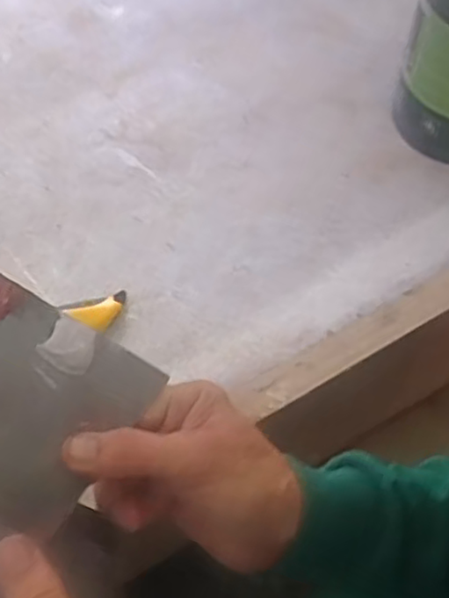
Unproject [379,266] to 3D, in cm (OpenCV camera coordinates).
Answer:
(14.6, -2.7, 66.9)

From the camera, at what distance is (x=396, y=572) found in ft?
1.123

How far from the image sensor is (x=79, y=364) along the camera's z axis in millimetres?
311

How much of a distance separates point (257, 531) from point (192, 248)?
0.397m

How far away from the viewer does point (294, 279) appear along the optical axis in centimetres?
65.7

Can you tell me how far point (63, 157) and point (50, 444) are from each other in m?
0.493

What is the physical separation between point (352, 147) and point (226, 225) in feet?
0.555

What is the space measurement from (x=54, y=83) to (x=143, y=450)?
1.988 feet

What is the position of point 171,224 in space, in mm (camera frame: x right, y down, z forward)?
(-53, -70, 688)

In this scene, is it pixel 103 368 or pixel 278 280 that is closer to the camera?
pixel 103 368

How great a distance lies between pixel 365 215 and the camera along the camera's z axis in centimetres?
70.6

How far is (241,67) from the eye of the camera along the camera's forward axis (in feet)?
2.666

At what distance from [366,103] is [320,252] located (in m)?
0.202

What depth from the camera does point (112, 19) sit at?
0.863 meters

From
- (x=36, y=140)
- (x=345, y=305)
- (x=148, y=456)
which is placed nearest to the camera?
(x=148, y=456)

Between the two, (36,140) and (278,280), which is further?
(36,140)

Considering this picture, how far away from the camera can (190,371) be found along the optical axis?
591 millimetres

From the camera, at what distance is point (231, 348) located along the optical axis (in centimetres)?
60.5

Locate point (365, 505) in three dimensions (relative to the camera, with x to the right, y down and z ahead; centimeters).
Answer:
(7.0, 10.3, 33.4)

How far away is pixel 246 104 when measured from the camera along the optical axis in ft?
2.577

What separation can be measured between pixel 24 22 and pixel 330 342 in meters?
0.568

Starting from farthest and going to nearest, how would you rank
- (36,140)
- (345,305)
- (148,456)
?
(36,140), (345,305), (148,456)
